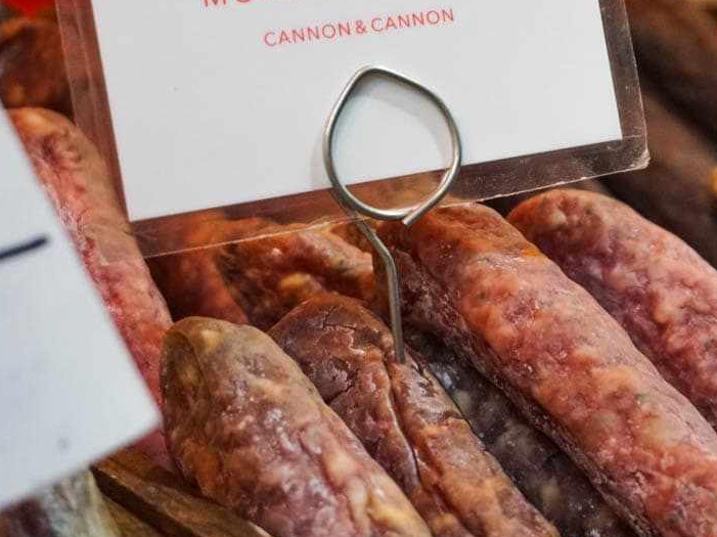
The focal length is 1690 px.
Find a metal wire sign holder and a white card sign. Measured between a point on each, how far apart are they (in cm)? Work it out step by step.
Metal wire sign holder: pixel (389, 213), depth ≈ 35.2 cm
White card sign: pixel (340, 2), depth ≈ 35.2 cm
Difference across the image ≈ 4.5 cm
Depth difference = 35.2 - 35.2 = 0.0 cm
Straight-line distance = sqrt(difference across the image^2 + depth difference^2) = sqrt(4.5^2 + 0.0^2) = 4.5 cm
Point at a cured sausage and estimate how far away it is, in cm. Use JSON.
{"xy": [100, 240], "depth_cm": 36.3}
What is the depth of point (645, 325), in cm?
37.0
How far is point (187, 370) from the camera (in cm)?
34.1
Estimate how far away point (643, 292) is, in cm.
37.0
